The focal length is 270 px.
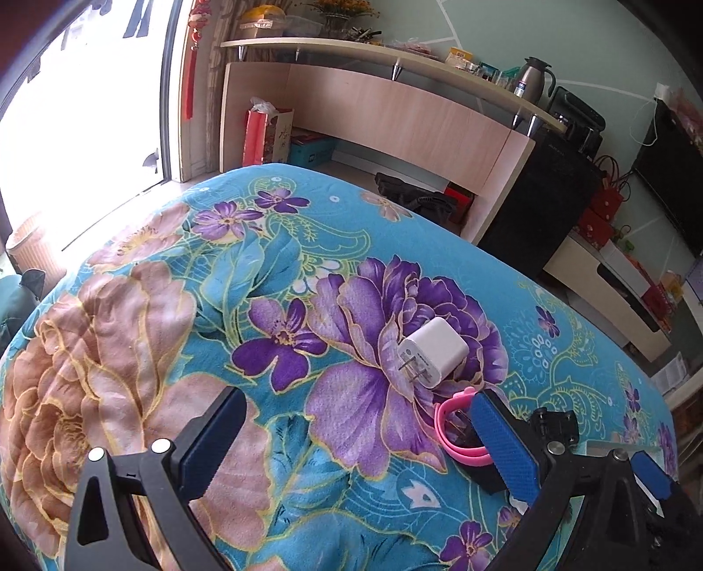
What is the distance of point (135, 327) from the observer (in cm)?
14.9

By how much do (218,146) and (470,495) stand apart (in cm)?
151.5

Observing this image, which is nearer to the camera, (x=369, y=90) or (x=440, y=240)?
(x=440, y=240)

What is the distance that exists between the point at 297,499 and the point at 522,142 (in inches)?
40.97

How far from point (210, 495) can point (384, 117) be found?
4.772 ft

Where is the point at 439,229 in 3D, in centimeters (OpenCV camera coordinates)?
(11.6, -11.2, 35.3)

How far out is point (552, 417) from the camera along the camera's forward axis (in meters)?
0.178

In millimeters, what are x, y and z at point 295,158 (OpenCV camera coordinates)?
(-323, -799, 1235)

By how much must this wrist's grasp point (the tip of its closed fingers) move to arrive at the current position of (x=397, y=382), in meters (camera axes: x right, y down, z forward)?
(0.030, 0.019, 0.062)

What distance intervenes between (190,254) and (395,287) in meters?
0.194

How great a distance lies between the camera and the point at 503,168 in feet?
2.681

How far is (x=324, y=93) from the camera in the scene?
1078mm

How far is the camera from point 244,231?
250 millimetres

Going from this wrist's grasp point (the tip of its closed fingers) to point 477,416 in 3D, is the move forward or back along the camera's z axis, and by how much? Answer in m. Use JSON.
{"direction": "back", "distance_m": 0.029}

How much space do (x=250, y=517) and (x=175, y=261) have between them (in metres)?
0.205

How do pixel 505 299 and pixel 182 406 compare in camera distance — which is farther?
pixel 505 299

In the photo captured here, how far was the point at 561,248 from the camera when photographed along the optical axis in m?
0.990

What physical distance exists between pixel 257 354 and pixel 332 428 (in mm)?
71

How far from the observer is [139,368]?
0.136 m

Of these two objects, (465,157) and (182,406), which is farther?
(465,157)

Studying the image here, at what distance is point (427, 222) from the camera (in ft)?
1.183

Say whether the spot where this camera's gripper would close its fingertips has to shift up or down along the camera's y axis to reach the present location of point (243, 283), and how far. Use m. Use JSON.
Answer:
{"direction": "up", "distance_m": 0.057}

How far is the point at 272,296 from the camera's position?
0.206 meters

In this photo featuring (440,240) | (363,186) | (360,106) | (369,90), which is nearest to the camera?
(440,240)

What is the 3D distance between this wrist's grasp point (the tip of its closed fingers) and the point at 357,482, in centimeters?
7.1

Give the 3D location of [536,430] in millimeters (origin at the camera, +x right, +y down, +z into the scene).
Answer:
(147, 99, 169)

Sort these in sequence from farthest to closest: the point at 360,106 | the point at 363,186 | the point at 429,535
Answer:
1. the point at 363,186
2. the point at 360,106
3. the point at 429,535
